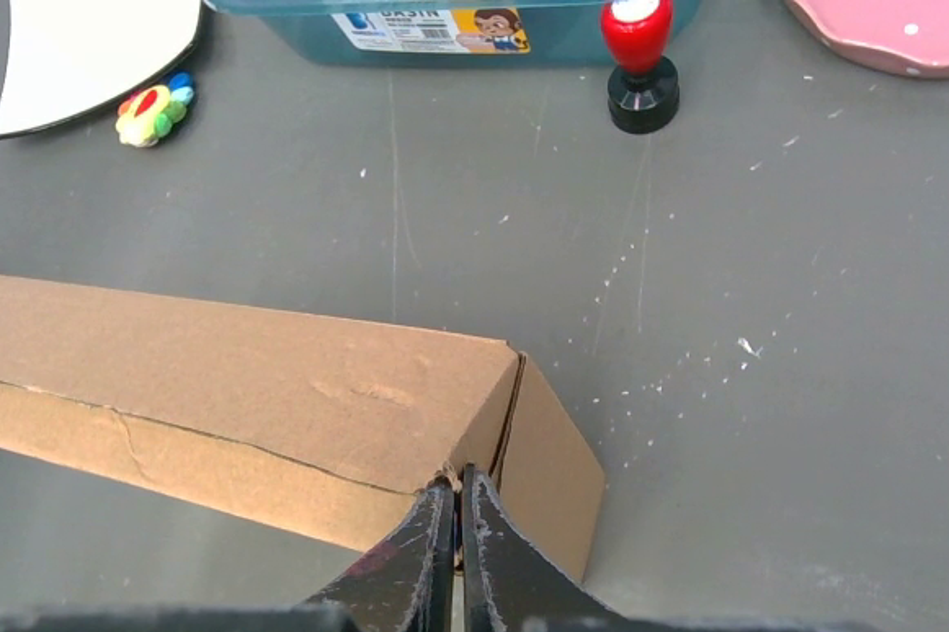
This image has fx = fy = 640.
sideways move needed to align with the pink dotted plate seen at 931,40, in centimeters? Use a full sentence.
The lateral shift required before the jaws line up with the pink dotted plate seen at 931,40 is 24.2 centimeters right.
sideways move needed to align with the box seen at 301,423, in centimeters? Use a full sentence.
The lateral shift required before the jaws line up with the box seen at 301,423 is 3.8 centimeters left.
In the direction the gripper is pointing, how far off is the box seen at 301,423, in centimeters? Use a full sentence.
Ignoring sideways offset, the box seen at 301,423 is ahead of the fingertips along the gripper's axis by 1.4 centimeters.
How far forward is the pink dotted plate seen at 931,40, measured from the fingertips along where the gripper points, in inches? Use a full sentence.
Along where the gripper points, the separation between its tips and the pink dotted plate seen at 931,40 is 10.8 inches.
